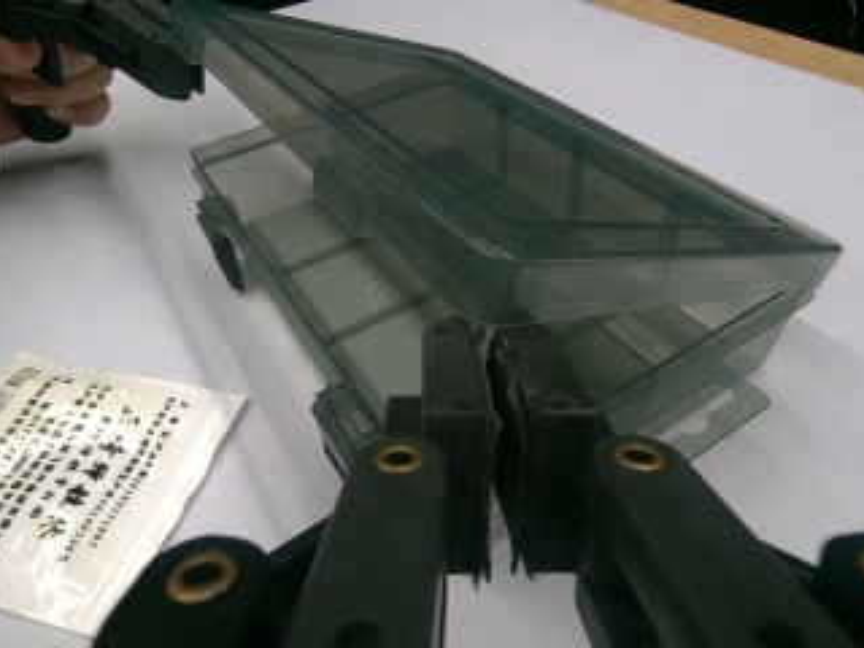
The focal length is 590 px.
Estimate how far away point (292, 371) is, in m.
0.207
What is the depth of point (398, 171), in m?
0.109
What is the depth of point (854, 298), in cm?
21.3
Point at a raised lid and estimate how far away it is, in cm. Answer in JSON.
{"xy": [506, 174], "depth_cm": 26.7}
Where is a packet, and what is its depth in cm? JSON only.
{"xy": [49, 479], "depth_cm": 17.8}
